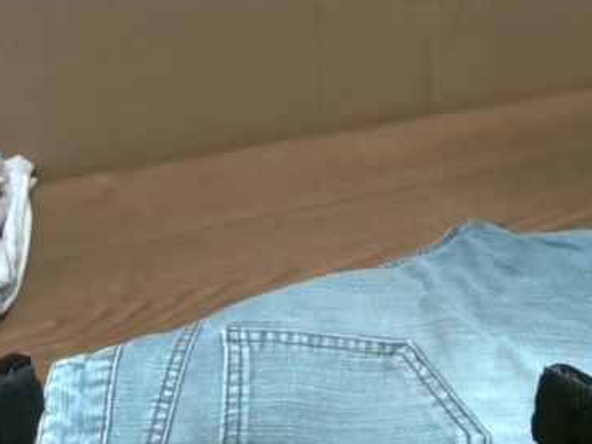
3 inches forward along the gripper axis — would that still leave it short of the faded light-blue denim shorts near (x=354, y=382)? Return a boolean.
true
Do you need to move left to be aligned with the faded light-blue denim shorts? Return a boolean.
false
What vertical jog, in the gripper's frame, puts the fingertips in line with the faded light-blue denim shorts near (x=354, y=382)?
down 5.3 inches
